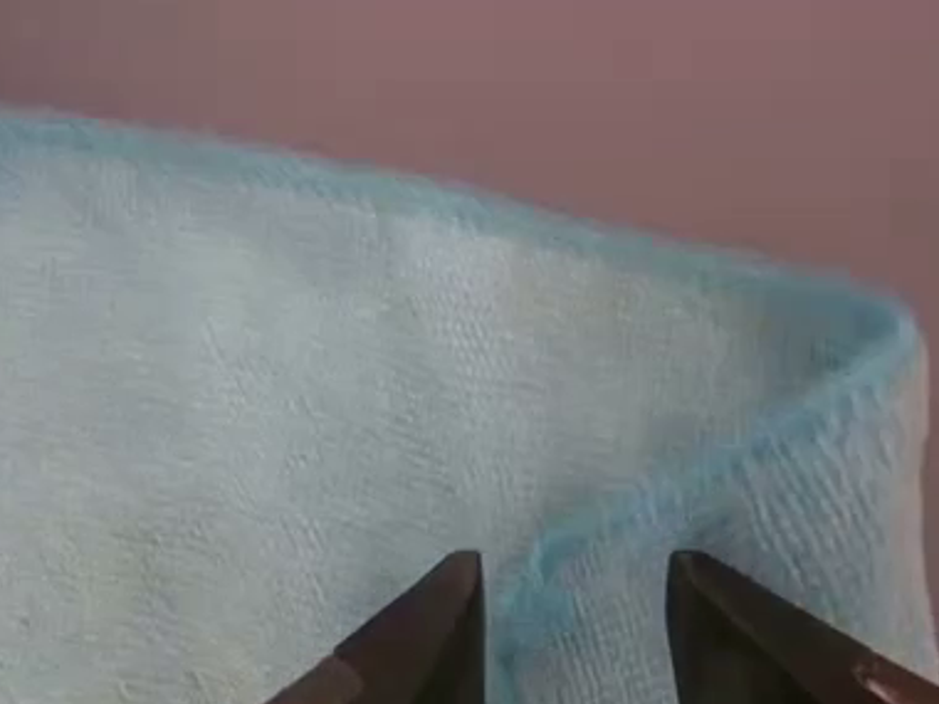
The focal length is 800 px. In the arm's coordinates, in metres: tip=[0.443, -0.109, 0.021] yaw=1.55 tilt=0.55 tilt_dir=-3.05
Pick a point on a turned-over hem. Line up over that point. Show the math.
Turned-over hem: at (557, 581)
Going straight down, the gripper lands at: (574, 593)
Gap right in the picture ≈ -0.002 m
Gap up in the picture ≈ 0.002 m
Picture right, in the arm's axes = (cos(yaw), sin(yaw)) = (cos(1.55), sin(1.55)) = (0.021, 1.000)
Picture up, in the arm's axes = (-sin(yaw), cos(yaw)) = (-1.000, 0.021)
Move = gap right · picture right + gap up · picture up = -0.002 · (0.021, 1.000) + 0.002 · (-1.000, 0.021) = (-0.002, -0.002) m
New position = tip + move = (0.443, -0.109) + (-0.002, -0.002) = (0.441, -0.111) m
Length of the move = √((-0.002)² + (-0.002)²) = 0.003 m
Lined up already (within 0.02 m)? 0.003 < 0.02, so yes
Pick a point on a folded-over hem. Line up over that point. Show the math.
Folded-over hem: at (693, 482)
Going straight down, the gripper lands at: (574, 593)
Gap right in the picture ≈ 0.018 m
Gap up in the picture ≈ 0.016 m
Picture right, in the arm's axes = (cos(yaw), sin(yaw)) = (cos(1.55), sin(1.55)) = (0.021, 1.000)
Picture up, in the arm's axes = (-sin(yaw), cos(yaw)) = (-1.000, 0.021)
Move = gap right · picture right + gap up · picture up = 0.018 · (0.021, 1.000) + 0.016 · (-1.000, 0.021) = (-0.016, 0.018) m
New position = tip + move = (0.443, -0.109) + (-0.016, 0.018) = (0.427, -0.091) m
Length of the move = √((-0.016)² + 0.018²) = 0.024 m
Lined up already (within 0.02 m)? 0.024 ≥ 0.02, so no
